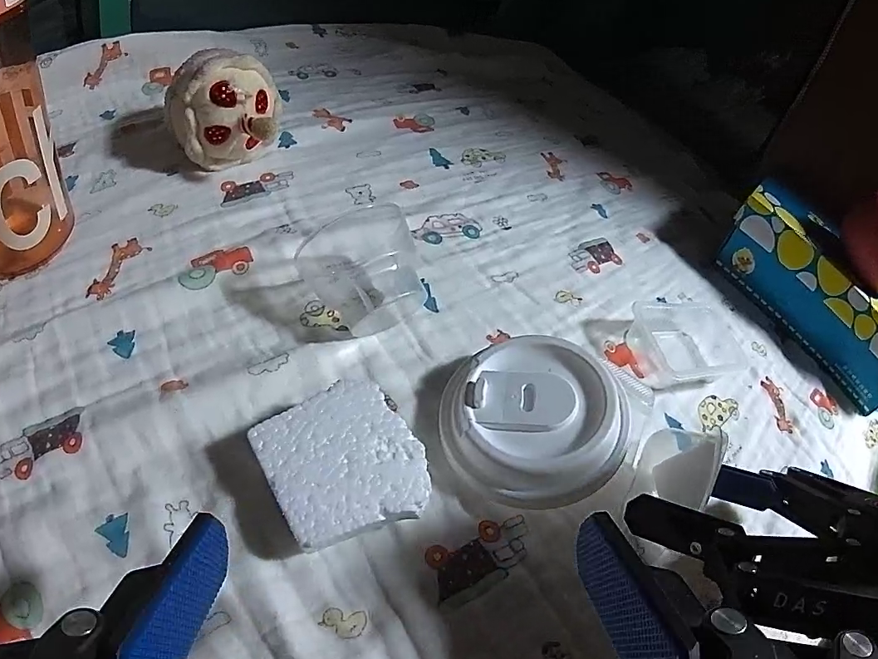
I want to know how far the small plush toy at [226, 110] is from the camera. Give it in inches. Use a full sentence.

From where the picture was taken, the small plush toy at [226, 110] is about 11 inches away.

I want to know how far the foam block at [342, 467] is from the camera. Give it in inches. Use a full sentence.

From where the picture was taken, the foam block at [342, 467] is about 8 inches away.

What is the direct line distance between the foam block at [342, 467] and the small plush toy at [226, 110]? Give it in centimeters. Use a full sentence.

The vector from the foam block at [342, 467] to the small plush toy at [226, 110] has a length of 25 centimeters.

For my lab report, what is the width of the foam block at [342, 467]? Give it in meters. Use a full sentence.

A gripper closing on the foam block at [342, 467] needs an opening of about 0.06 meters.

